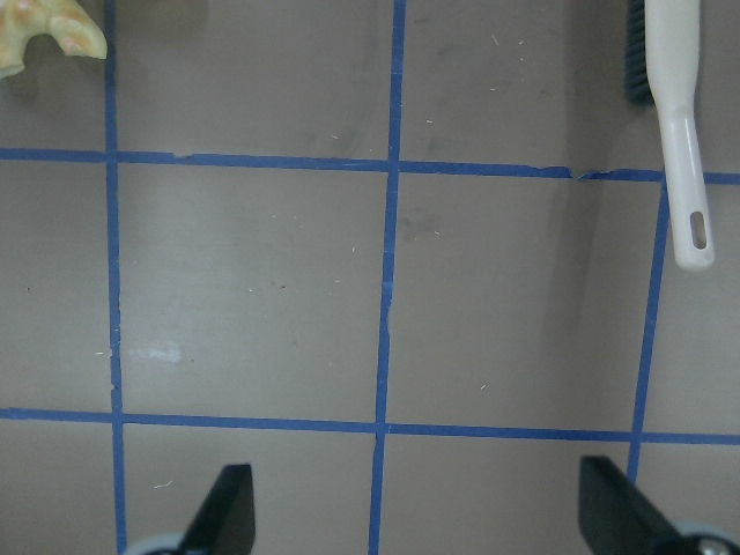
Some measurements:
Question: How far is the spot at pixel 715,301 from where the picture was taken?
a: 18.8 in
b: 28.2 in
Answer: a

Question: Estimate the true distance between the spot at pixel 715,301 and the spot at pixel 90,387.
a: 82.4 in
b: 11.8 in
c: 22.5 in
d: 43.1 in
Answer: c

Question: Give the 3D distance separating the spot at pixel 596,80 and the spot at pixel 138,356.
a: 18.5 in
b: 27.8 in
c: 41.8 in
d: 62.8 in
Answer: a

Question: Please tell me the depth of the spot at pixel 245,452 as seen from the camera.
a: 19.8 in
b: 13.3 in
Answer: a

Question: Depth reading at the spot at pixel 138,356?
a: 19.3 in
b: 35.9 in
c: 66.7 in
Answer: a

